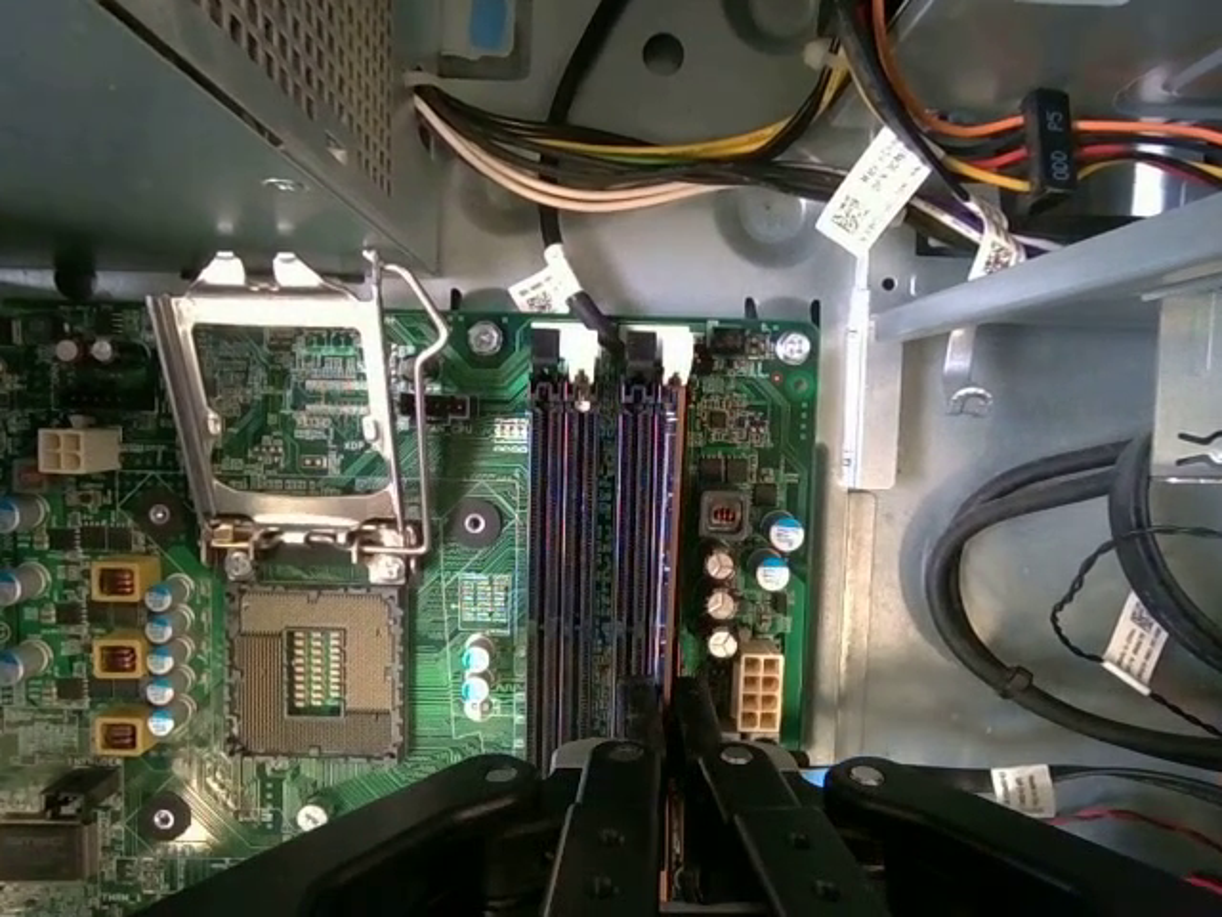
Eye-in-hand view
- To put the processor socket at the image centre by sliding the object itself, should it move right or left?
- right
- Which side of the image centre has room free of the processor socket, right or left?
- right
